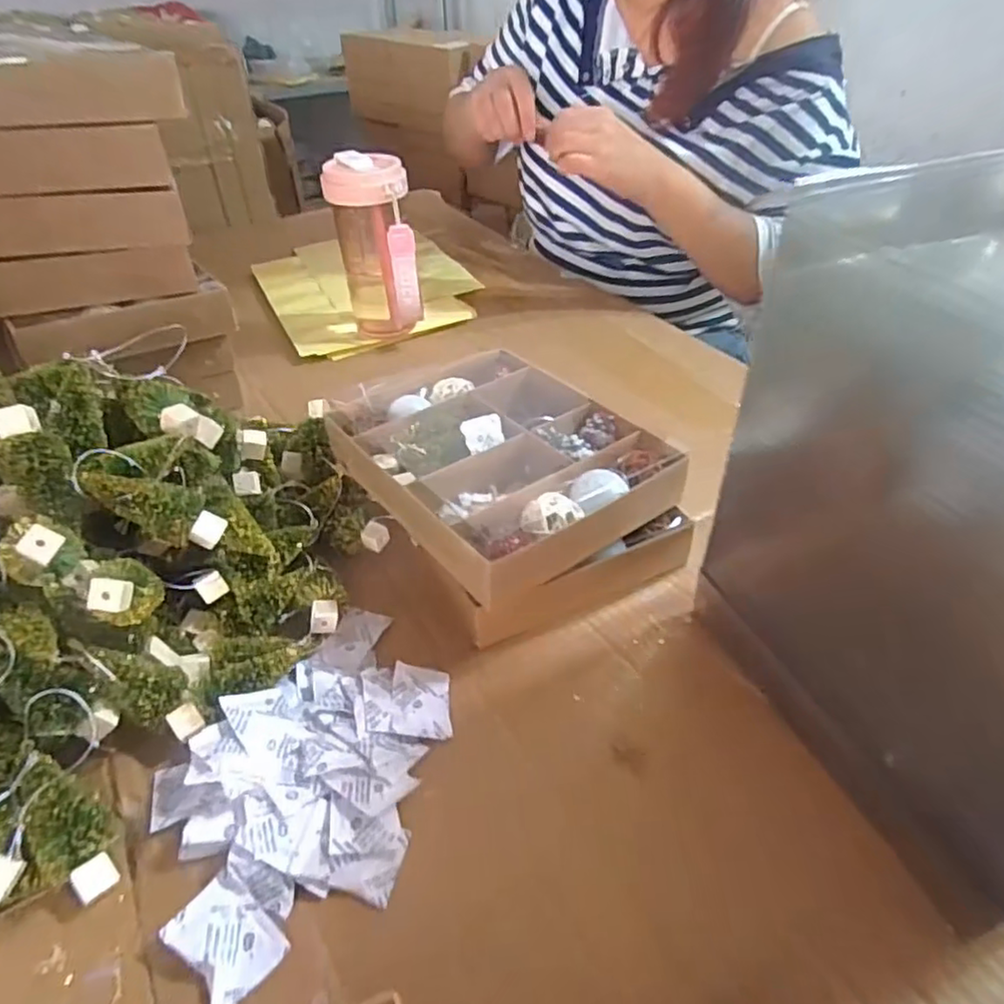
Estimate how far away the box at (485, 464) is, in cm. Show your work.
Edges: (325, 419), (687, 466)
Actual size ≈ 25.7 cm
Size in pixels = sqrt((687 - 325)^2 + (466 - 419)^2) = 365 px
Focal length ≈ 640 px
Depth = focal length * actual size / size in pixels = 640 * 25.7 / 365 = 45.1 cm
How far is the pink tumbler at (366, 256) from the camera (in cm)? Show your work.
Edges: (360, 152), (386, 339)
Actual size ≈ 20.0 cm
Size in pixels = sqrt((386 - 360)^2 + (339 - 152)^2) = 189 px
Depth = focal length * actual size / size in pixels = 640 * 20.0 / 189 = 67.7 cm
